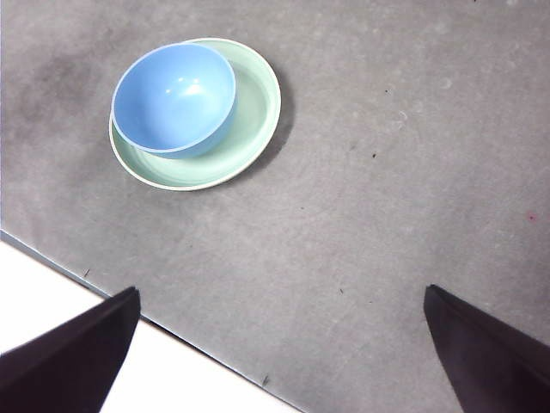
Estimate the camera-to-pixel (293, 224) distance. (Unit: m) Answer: 0.399 meters
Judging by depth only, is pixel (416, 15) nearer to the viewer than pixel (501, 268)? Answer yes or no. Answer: no
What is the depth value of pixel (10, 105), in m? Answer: 0.512 meters
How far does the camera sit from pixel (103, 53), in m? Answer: 0.521 meters
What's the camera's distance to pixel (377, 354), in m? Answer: 0.347 meters
